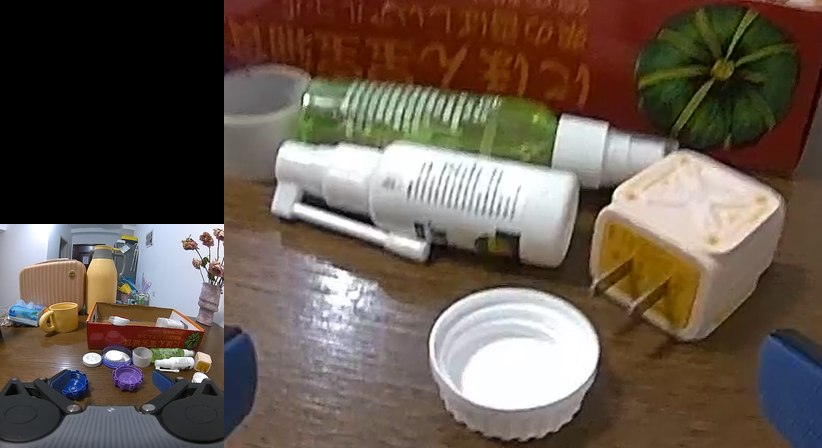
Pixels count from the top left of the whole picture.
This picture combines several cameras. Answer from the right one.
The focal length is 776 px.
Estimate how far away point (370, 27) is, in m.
0.291
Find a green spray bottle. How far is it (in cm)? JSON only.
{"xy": [445, 115], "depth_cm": 25.2}
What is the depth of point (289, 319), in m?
0.210
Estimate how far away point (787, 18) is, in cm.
25.0
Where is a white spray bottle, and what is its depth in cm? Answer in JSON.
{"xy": [436, 188], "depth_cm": 22.7}
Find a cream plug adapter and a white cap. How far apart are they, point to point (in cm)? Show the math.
Cream plug adapter: pixel (690, 233), depth ~ 20.0 cm
White cap: pixel (511, 363), depth ~ 18.8 cm
Gap in the image plane ~ 5.6 cm
Depth gap = 20.0 - 18.8 = 1.2 cm
Straight-line distance = sqrt(gap in the image plane**2 + depth gap**2) = sqrt(5.6**2 + 1.2**2) = 5.7 cm
